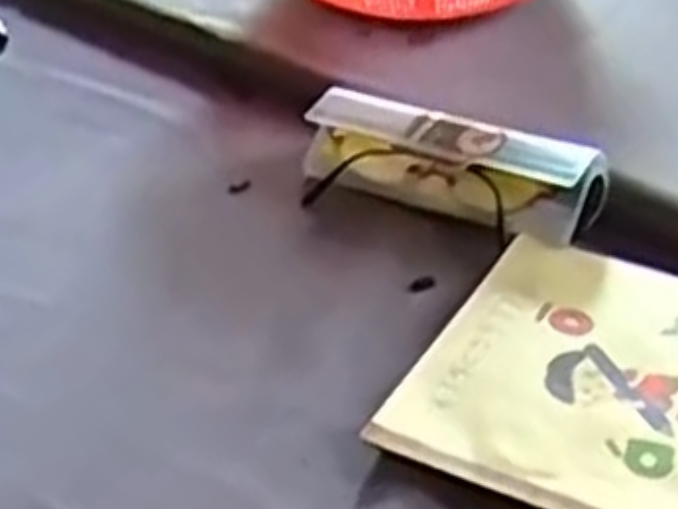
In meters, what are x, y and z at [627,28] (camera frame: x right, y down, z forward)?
(0.171, -0.134, 0.760)

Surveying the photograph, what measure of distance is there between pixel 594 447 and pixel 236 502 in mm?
141

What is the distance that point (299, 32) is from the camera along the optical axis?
77.6 cm

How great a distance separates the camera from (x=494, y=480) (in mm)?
493

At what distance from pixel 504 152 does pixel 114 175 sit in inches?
7.99

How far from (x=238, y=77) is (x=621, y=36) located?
0.225 meters

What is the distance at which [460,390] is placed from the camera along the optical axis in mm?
529

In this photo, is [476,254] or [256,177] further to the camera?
[256,177]

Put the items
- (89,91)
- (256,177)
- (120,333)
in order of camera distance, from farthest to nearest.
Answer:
(89,91)
(256,177)
(120,333)

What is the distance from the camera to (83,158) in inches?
27.60

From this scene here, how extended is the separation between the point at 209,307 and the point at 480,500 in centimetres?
16.9

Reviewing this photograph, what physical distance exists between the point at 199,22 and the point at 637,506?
44.5 centimetres

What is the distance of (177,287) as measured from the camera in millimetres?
611

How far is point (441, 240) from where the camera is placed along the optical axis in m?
0.627

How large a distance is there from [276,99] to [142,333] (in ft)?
0.649

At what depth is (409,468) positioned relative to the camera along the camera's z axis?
509 millimetres

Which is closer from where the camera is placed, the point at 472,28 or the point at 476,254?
the point at 476,254

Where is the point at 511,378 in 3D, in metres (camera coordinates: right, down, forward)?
(0.071, 0.051, 0.533)

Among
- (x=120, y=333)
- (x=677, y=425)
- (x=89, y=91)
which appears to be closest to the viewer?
(x=677, y=425)

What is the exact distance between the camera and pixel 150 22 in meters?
0.814

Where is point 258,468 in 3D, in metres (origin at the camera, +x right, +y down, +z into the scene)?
(-0.032, 0.085, 0.522)

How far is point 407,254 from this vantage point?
62.6cm

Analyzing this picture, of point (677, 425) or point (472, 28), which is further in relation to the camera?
point (472, 28)
